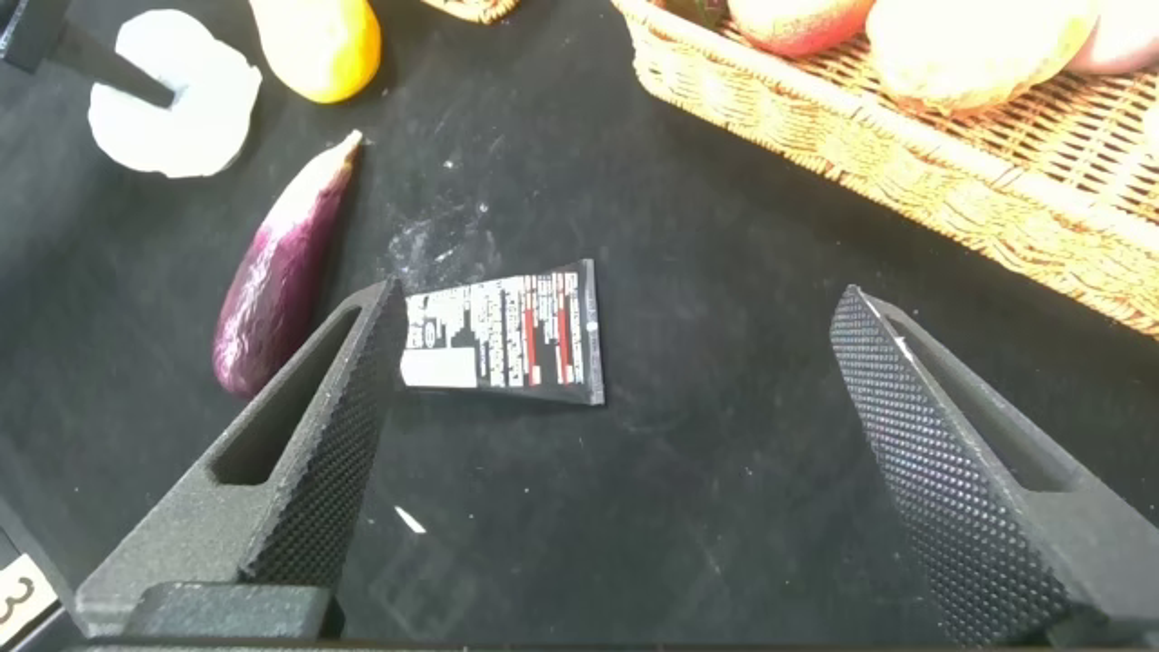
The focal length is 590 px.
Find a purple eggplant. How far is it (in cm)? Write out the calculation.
Location: (263, 323)
Edges: (244, 397), (307, 165)
Span in pixels = √((307 - 244)² + (397 - 165)²) = 240 px
Physical span ≈ 14.5 cm
Distance = focal length × physical span / span in pixels = 590 × 14.5 / 240 = 35.6 cm
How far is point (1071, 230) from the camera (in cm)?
20.5
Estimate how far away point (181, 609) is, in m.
0.061
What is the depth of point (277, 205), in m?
0.352
